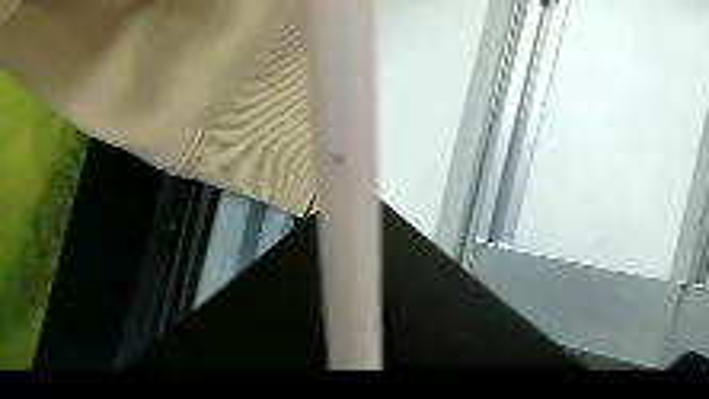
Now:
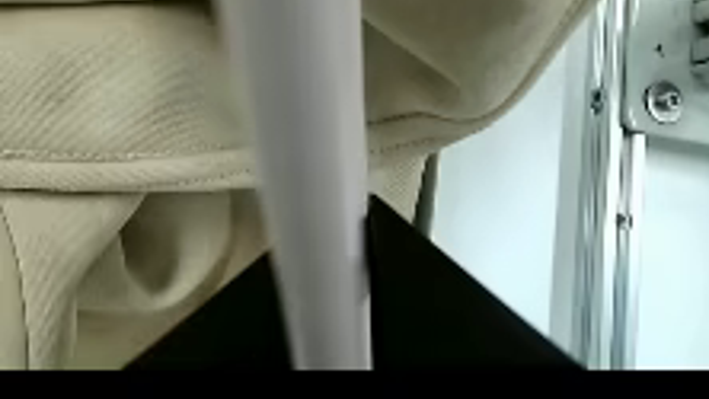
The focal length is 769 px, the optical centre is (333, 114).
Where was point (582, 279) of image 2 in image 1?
[503, 47]
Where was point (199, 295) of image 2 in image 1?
out of view
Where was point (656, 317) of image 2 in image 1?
[569, 93]
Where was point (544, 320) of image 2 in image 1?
[461, 77]
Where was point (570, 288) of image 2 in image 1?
[490, 53]
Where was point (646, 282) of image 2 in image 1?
[566, 61]
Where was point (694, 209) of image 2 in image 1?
[629, 4]
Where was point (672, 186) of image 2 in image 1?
out of view
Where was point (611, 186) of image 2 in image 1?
out of view
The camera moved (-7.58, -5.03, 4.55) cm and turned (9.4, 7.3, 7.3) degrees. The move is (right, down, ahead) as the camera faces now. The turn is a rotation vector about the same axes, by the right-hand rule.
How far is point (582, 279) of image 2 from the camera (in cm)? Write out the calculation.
In image 1: (503, 47)
Lens distortion: small
Without the rotation = (503, 47) rotated by (-9.4, -7.3, -7.3) degrees = (401, 159)
Parallax in x = 401 − 582 = -181 px
Pixels from centre = 401 − 333 = 68 px
Depth = (focal length × move right − pixels from centre × move ahead) ÷ parallax = (769 × (-7.58) − 68 × 4.55) ÷ (-181) = (-5829.02 − 309.4) ÷ (-181) = -6138.42 ÷ (-181) = 33.9 cm
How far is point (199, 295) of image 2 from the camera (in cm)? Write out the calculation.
In image 1: out of view, so can't triangulate
Estimated depth ≈ 26.2 cm
